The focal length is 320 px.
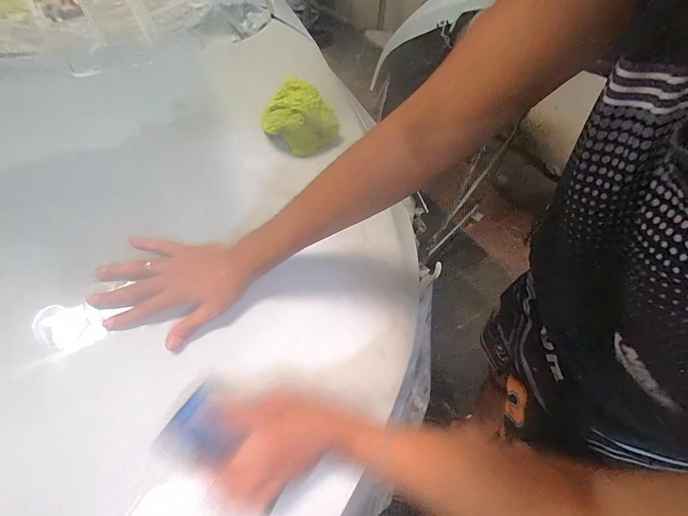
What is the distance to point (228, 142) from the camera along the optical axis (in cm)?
54.7

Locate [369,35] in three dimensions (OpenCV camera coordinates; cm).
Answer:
(17.6, -153.9, 218.4)

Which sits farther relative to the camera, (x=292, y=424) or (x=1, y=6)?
(x=1, y=6)

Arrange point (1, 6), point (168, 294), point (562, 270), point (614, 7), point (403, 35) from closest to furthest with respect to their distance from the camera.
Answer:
point (614, 7) → point (168, 294) → point (562, 270) → point (1, 6) → point (403, 35)

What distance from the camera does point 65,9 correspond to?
0.550 metres

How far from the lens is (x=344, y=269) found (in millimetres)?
494

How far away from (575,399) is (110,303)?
608 millimetres

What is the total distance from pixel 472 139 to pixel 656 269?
0.160m

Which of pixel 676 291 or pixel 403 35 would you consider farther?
pixel 403 35

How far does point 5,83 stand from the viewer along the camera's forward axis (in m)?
0.483

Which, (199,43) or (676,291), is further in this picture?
(199,43)

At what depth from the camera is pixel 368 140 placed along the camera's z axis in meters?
0.312

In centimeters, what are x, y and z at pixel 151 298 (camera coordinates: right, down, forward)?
(-23.1, 4.9, 37.9)

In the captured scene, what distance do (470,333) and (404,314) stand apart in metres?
0.945

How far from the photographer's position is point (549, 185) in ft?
4.965

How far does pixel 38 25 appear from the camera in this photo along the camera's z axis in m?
0.530

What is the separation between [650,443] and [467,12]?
3.078ft

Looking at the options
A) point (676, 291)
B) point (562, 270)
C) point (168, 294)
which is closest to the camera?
point (676, 291)

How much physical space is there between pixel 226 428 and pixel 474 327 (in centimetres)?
120.4

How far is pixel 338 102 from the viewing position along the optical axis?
947 millimetres

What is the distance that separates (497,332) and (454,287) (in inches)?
31.97

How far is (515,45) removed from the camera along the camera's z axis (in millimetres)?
231

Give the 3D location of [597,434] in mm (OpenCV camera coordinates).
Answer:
(315, 220, 392)
